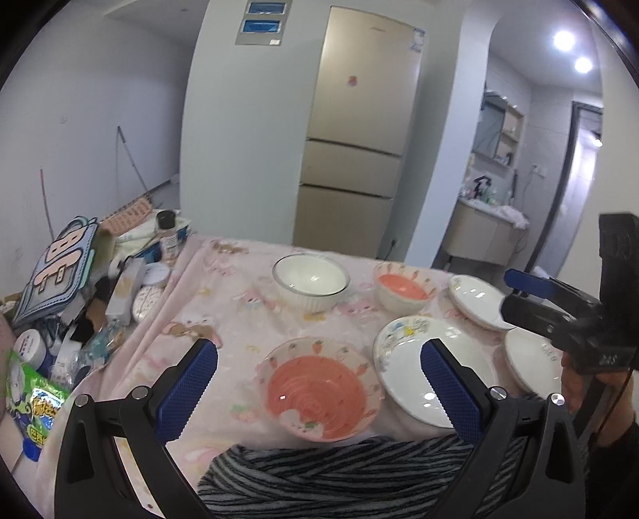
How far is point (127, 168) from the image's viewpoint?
210.8 centimetres

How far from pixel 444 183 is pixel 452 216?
330mm

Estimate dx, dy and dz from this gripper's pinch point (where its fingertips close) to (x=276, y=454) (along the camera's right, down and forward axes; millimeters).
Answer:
(-35, 117, 28)

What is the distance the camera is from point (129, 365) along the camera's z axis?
20.8 cm

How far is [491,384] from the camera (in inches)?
10.52

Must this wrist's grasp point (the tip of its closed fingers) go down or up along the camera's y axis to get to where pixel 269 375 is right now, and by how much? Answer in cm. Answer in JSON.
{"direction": "down", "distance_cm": 7.3}

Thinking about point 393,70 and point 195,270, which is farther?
point 393,70

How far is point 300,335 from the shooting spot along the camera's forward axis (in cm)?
34.5

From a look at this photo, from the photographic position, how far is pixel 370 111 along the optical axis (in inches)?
40.95

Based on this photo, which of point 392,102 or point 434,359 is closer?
point 434,359

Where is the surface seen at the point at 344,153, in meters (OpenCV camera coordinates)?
(0.127, -0.595, 1.159)

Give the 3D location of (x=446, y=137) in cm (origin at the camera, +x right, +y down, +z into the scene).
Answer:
(76.2, -79.2, 117.6)

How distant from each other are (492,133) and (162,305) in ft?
7.94

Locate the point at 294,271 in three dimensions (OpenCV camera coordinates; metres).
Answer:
(-0.041, 0.002, 0.414)

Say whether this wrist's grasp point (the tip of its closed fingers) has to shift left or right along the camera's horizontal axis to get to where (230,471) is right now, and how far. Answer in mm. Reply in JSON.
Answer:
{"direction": "left", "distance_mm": 71}

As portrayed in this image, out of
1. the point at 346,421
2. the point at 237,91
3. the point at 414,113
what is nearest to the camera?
the point at 346,421

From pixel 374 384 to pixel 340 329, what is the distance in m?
0.15

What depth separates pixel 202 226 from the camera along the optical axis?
185.4 cm

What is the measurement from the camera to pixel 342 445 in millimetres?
210

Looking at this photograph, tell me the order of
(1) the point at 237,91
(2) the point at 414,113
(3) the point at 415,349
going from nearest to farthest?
(3) the point at 415,349
(1) the point at 237,91
(2) the point at 414,113

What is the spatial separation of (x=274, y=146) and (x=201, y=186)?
2.105ft

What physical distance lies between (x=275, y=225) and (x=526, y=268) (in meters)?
2.25

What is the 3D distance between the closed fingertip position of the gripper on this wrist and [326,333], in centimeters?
23.7

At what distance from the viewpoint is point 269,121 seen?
1468 mm

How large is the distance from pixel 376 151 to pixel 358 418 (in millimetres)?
1250

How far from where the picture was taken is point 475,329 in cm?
41.9

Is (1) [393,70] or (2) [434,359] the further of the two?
(1) [393,70]
